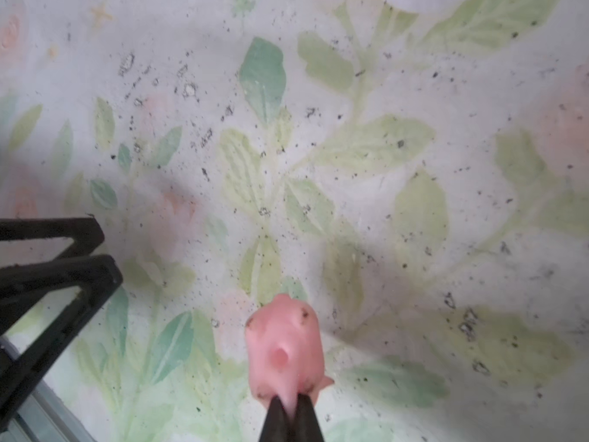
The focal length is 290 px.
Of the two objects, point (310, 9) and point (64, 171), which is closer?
point (310, 9)

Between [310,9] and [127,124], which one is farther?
[127,124]

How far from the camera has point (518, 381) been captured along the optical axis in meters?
0.117

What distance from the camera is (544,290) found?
11.8cm

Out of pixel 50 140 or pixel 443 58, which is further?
pixel 50 140

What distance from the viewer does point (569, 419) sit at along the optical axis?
0.358 ft

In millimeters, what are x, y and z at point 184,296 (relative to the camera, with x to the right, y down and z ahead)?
(-71, 47, 184)

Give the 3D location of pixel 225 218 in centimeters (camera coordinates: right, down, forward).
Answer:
(-4.3, 0.0, 18.0)

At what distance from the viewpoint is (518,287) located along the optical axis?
0.122m

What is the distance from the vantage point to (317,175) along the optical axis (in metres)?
0.162

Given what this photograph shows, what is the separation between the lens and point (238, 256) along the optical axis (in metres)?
0.173

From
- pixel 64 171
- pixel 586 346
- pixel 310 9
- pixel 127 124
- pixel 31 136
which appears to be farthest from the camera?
pixel 31 136

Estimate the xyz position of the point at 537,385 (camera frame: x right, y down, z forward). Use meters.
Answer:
(0.099, 0.063, 0.114)

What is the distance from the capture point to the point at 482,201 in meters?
0.131

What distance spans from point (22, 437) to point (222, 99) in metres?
0.307

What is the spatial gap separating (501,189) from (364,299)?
75mm

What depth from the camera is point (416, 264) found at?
5.40 inches

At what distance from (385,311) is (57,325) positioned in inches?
5.72

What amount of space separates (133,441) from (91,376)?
0.056 metres

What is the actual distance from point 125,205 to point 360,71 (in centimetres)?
17.9

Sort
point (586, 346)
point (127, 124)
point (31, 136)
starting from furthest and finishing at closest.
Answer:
1. point (31, 136)
2. point (127, 124)
3. point (586, 346)

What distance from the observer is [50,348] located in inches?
4.47
